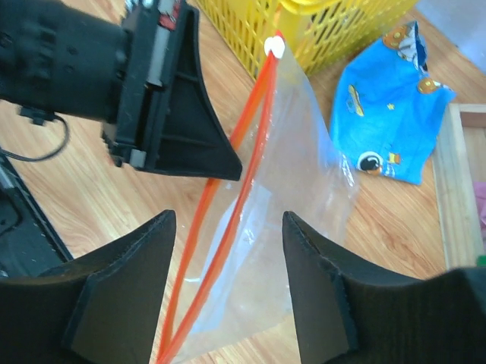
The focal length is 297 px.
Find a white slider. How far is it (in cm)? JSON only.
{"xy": [274, 47], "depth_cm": 22.9}
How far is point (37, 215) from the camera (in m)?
0.402
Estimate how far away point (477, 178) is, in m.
0.457
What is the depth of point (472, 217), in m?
0.391
